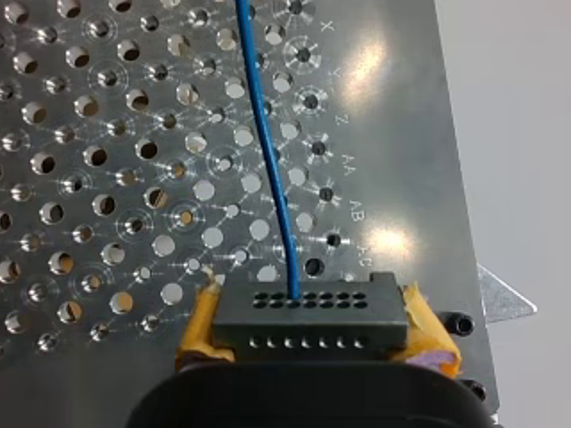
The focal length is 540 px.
the point at column 177, row 143-the point at column 554, row 152 closer to camera ... The point at column 177, row 143.
the point at column 439, row 82 depth (from camera) ... 23.5 cm.
distance camera to the point at column 148, row 93 ... 22.2 cm.
point-to-point distance the point at column 554, row 152–the point at column 263, row 273 ... 15.5 cm.
depth to the point at column 166, row 229 ... 22.1 cm.
